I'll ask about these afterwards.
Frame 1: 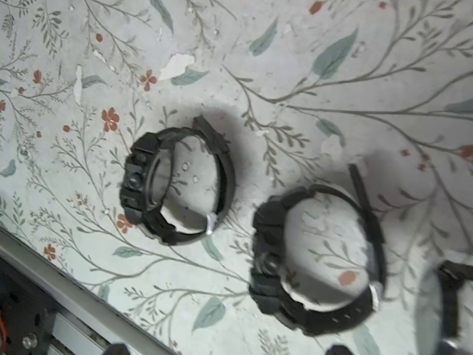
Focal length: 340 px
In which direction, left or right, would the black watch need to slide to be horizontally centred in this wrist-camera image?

Left.

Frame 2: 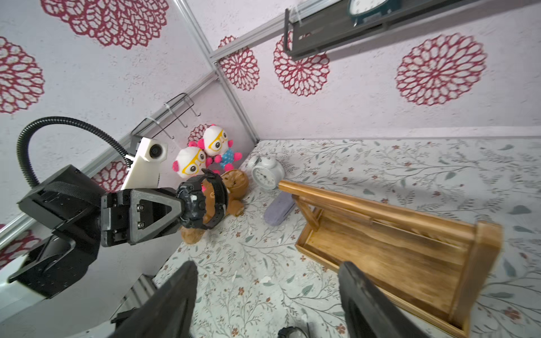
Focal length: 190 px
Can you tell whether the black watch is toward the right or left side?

Left.

